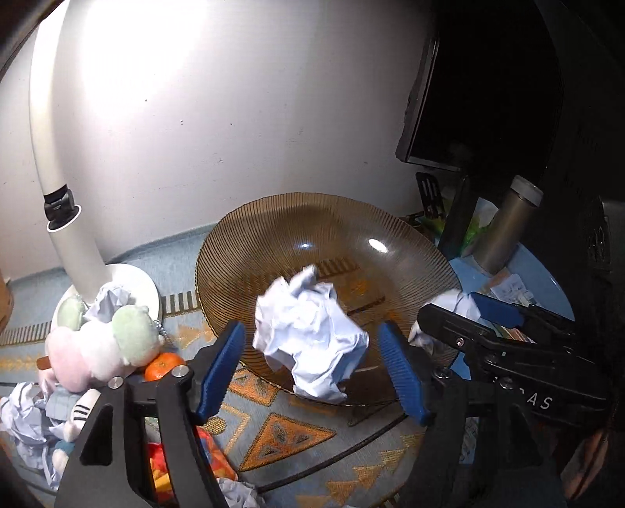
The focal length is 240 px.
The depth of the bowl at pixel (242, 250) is 26.8 cm.
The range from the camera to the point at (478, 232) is 39.1 cm.
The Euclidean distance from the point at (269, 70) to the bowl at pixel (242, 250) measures 21.2 cm.
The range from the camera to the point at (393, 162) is 37.2 cm.
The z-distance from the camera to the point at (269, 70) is 20.2 cm.
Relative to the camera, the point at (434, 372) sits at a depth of 7.3 cm.
